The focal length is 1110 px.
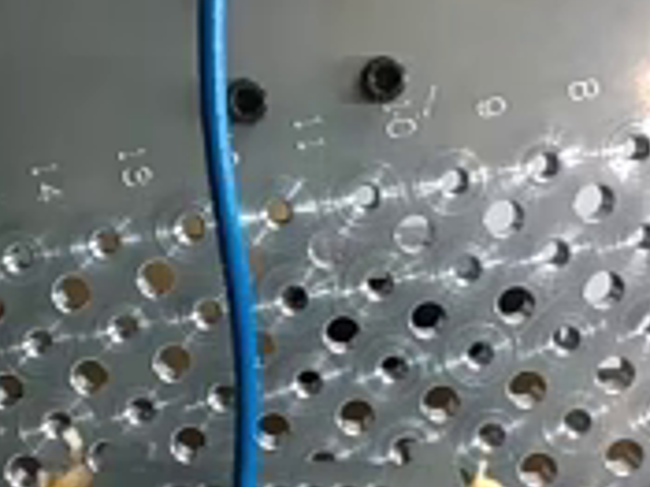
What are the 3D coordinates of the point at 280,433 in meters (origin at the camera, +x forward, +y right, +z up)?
(0.264, -0.011, -0.045)

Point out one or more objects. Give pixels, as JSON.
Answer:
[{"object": "blue cable", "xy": [221, 210]}]

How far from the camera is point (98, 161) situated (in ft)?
0.823

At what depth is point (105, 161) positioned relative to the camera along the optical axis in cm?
25.1

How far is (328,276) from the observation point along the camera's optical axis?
0.256 metres

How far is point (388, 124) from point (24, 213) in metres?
0.084

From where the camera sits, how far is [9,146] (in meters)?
0.250

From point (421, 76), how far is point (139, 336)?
86 mm

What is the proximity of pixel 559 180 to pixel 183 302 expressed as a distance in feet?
0.291

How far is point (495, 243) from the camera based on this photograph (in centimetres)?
25.6

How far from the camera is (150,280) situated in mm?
258

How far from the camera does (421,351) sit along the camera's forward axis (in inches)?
10.18

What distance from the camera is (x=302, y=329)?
25.7 cm

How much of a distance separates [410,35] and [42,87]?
0.081 meters

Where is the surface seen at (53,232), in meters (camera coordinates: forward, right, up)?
(0.252, -0.062, 0.003)
